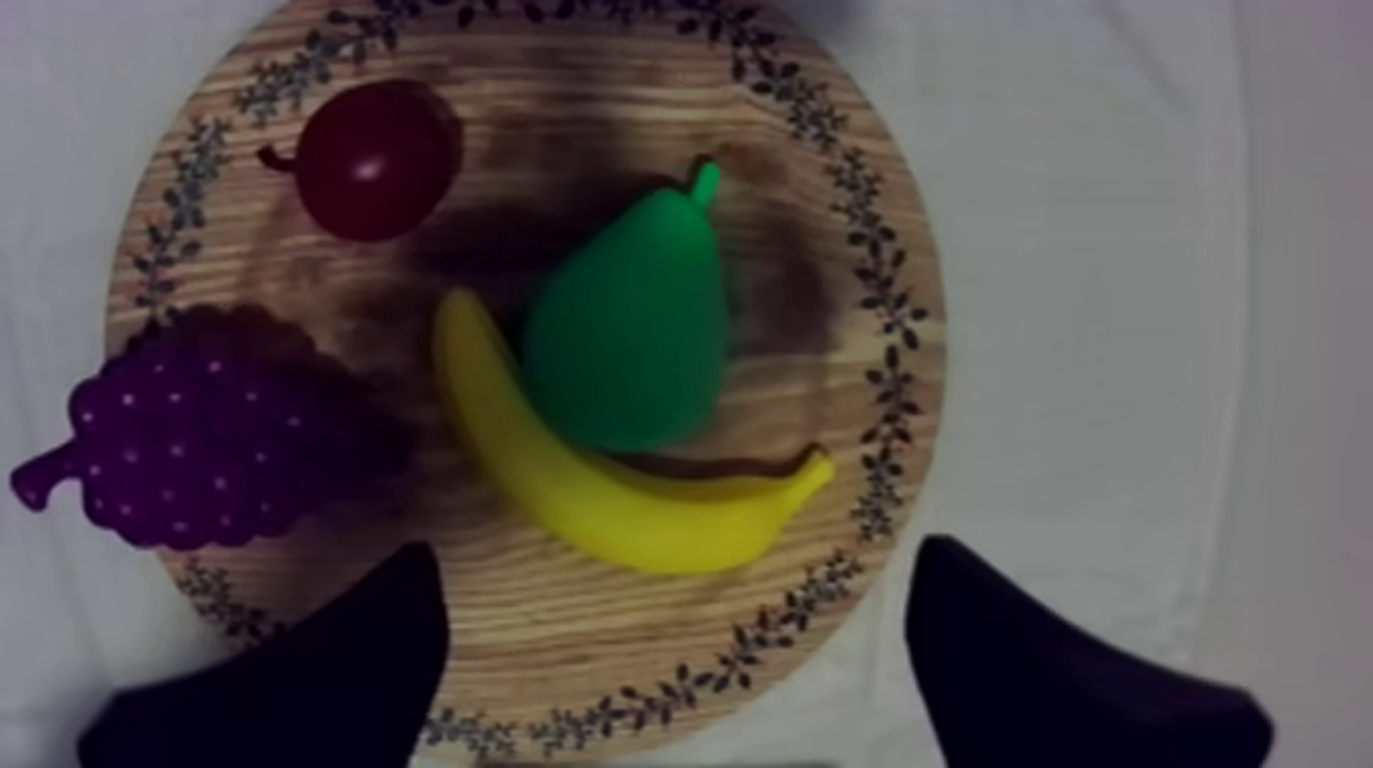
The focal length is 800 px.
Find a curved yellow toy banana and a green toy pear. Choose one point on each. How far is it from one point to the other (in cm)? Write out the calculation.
Curved yellow toy banana: at (654, 523), depth ≈ 26.3 cm
Green toy pear: at (626, 331), depth ≈ 23.5 cm
Gap across the image ≈ 6.2 cm
Depth gap = 26.3 − 23.5 = 2.8 cm
Straight-line distance = √(gap across the image² + depth gap²) = √(6.2² + 2.8²) = 6.8 cm
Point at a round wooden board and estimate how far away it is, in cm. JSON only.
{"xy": [607, 656], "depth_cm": 30.3}
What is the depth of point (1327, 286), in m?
0.33
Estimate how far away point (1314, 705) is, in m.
0.35
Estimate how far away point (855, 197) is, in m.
0.28
